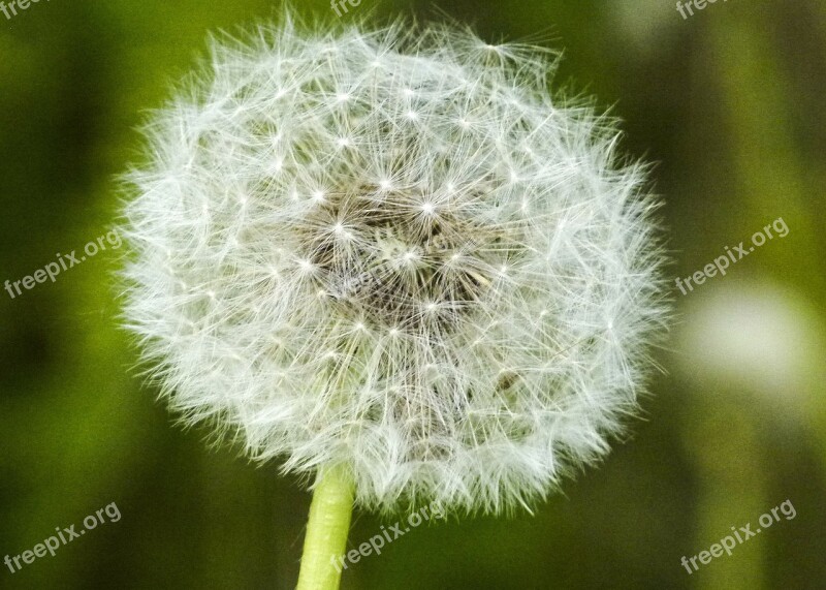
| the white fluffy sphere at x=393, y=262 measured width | 49 mm |
